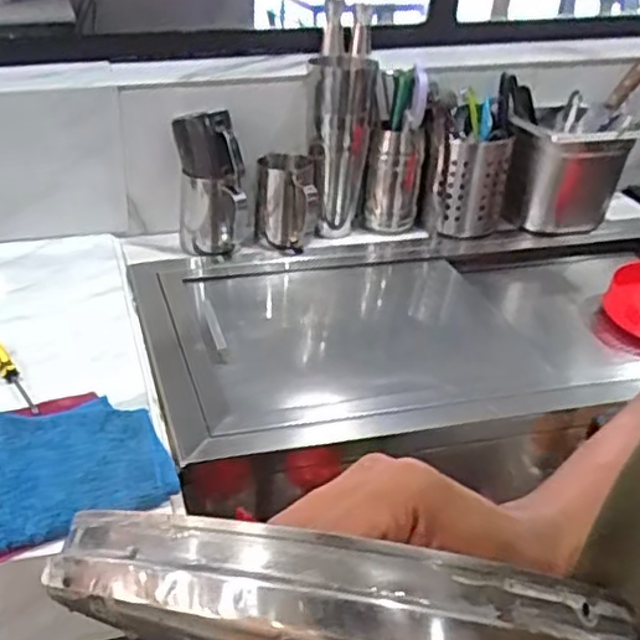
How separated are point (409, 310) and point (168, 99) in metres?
0.446

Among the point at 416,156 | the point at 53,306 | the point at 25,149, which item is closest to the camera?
the point at 53,306

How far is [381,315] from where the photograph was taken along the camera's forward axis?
111.3 cm

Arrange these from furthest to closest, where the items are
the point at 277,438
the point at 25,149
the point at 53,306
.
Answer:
the point at 25,149
the point at 53,306
the point at 277,438

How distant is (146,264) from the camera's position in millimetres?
934

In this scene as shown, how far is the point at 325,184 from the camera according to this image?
1.046m

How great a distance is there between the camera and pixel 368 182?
105.5cm

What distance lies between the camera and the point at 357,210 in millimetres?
1074

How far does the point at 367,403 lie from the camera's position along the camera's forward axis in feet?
2.398

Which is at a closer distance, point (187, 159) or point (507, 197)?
point (187, 159)

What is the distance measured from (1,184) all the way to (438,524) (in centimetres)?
83.4

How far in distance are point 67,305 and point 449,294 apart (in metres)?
0.546

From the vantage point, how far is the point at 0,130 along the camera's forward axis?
902 millimetres

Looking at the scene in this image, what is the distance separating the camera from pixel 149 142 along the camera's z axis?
0.970 metres

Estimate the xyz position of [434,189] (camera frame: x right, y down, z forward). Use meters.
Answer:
(0.147, -0.171, 1.040)

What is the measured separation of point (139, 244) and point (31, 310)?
0.204 metres

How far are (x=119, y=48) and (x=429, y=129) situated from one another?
430 millimetres

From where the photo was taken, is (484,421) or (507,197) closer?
(484,421)

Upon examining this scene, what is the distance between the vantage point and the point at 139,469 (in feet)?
1.942

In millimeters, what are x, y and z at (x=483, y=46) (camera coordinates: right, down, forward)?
(228, -390, 1155)

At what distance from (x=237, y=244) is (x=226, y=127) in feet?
0.480

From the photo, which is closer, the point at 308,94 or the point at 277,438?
the point at 277,438

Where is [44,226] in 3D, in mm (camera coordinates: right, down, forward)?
(-374, -126, 979)
